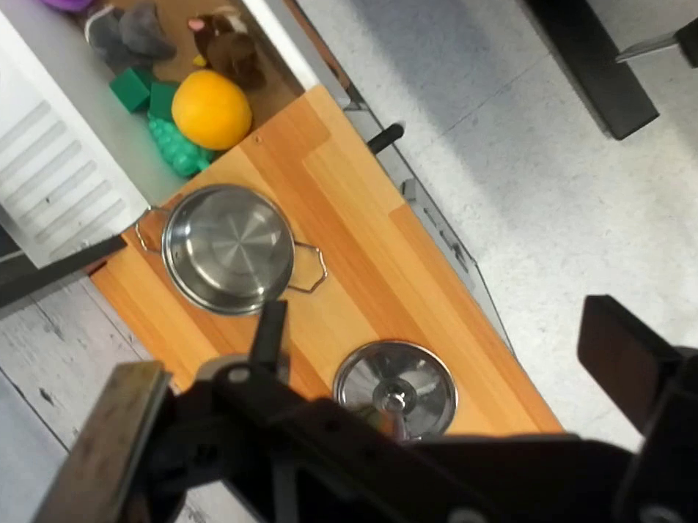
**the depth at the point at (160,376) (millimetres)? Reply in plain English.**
Measured from the camera, the point at (160,376) is 111 millimetres away.

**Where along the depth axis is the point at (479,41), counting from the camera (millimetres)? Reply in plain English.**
Along the camera's viewing axis, the point at (479,41) is 947 millimetres out.

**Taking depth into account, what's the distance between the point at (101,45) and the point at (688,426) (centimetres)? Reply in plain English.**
distance from the point at (101,45) to the point at (688,426) is roughly 50.4 centimetres

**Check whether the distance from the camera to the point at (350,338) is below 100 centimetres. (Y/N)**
Y

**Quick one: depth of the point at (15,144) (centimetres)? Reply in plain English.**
The point at (15,144) has a depth from the camera of 42.5 centimetres.

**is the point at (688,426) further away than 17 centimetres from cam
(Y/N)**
N

